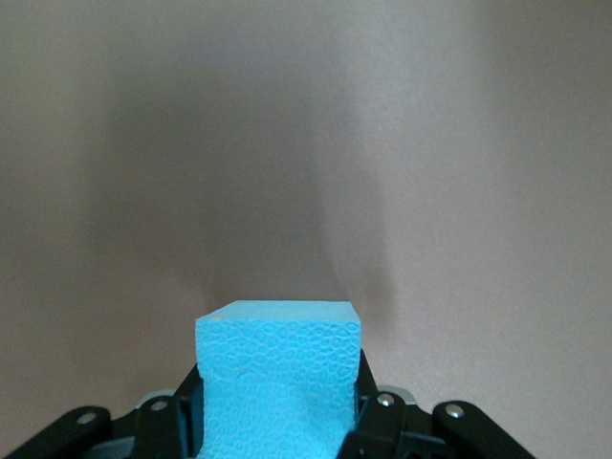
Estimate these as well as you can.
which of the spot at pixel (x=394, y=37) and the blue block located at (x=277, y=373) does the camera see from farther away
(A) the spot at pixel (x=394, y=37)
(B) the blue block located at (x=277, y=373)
A
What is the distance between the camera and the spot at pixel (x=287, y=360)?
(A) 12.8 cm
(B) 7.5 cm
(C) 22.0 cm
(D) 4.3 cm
A
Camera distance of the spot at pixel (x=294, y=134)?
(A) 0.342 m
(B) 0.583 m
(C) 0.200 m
C
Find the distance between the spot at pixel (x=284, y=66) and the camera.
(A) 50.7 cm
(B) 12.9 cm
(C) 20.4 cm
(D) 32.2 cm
C
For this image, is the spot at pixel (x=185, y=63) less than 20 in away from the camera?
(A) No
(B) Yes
B
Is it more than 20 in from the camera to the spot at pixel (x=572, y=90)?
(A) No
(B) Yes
A
